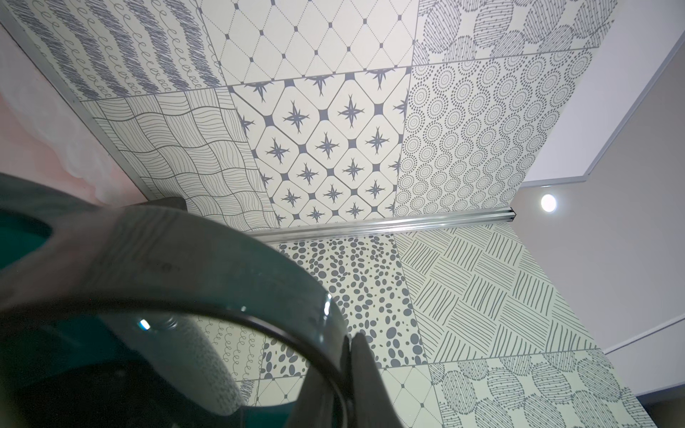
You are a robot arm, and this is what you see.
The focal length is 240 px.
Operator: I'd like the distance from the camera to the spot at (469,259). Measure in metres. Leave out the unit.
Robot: 0.628
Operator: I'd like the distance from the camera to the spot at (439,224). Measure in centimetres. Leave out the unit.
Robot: 70.1
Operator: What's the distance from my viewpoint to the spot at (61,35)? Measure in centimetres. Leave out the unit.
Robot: 37.5
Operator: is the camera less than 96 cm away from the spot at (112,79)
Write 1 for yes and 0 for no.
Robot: 1
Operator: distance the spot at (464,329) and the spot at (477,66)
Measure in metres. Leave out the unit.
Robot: 0.490
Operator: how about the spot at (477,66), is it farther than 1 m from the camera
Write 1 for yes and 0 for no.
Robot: 0
